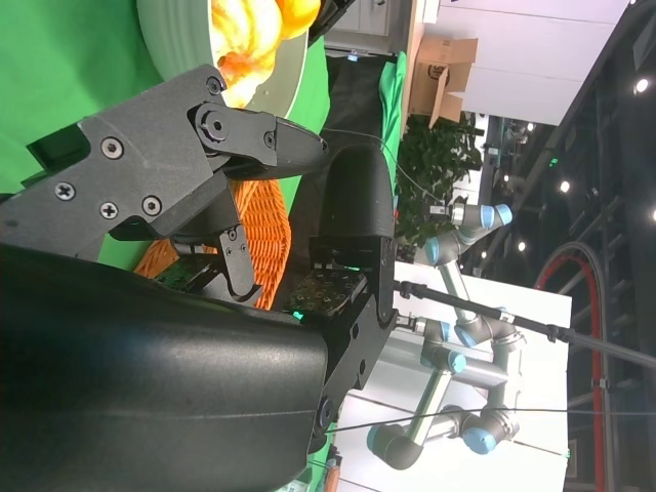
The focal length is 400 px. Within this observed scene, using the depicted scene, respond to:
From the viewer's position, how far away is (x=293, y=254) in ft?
3.293

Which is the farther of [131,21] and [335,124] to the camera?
[335,124]

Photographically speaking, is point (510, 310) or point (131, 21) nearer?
point (131, 21)

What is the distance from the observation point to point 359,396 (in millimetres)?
1943

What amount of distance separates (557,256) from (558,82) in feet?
11.582

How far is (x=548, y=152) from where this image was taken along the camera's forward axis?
561.8 cm

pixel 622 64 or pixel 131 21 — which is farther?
pixel 622 64

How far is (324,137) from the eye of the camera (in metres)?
1.159

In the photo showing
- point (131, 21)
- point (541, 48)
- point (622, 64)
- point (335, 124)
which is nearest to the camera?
point (131, 21)

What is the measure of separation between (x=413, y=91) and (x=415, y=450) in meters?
1.895

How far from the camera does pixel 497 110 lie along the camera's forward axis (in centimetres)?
275.7

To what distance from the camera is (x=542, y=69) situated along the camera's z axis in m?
2.332

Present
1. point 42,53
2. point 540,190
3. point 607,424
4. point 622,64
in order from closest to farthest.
point 42,53
point 607,424
point 622,64
point 540,190

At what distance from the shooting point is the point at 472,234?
1419mm

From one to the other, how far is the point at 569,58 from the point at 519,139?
375.1 centimetres

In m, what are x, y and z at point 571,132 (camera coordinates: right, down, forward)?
(3.274, -1.532, 5.389)

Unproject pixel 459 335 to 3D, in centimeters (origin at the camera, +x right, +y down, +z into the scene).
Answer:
(55.9, 39.5, 173.3)

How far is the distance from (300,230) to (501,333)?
1132 mm

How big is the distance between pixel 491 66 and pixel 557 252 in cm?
376.0

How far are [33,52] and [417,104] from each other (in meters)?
2.404

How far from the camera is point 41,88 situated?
0.254m

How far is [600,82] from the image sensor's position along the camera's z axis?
4738mm

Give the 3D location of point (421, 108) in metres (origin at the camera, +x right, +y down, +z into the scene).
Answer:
(0.552, -0.836, 2.429)
